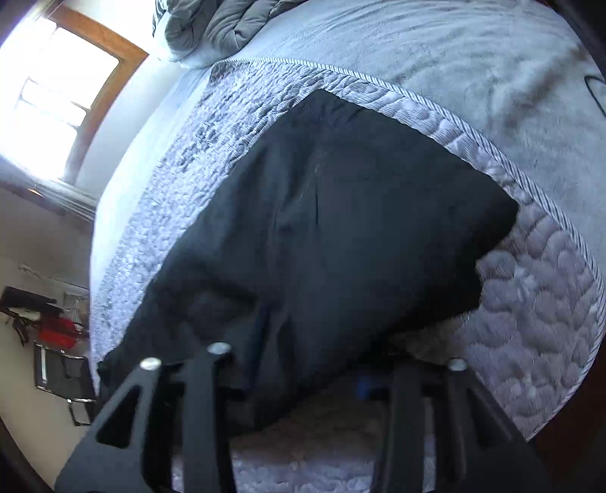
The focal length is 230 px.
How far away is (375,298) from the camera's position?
98 mm

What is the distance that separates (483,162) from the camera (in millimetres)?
118

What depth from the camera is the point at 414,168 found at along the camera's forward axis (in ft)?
0.349

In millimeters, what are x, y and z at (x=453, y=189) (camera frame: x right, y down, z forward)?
(71, -29, 92)

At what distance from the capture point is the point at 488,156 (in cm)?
11.6

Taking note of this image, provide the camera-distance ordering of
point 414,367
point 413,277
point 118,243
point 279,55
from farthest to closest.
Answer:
point 118,243 → point 279,55 → point 413,277 → point 414,367

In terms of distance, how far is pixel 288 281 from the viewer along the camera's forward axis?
0.140 m

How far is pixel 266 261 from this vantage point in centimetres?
15.2

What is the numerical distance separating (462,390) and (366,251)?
0.073 meters

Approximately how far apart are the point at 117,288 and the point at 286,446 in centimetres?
60.7

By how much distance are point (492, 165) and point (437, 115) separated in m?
0.058

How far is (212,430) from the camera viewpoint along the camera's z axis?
0.043 m

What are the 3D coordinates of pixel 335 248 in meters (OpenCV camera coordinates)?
(0.016, -0.001, 0.118)

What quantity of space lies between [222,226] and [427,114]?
186 mm

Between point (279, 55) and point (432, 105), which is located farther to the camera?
point (279, 55)

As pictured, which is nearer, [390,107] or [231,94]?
[390,107]

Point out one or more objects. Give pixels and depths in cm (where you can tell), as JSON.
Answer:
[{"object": "pants", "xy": [341, 235], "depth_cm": 11.7}, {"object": "plain grey blanket", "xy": [455, 57]}, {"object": "quilted bedspread", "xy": [549, 296]}]

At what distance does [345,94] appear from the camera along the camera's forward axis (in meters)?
0.192
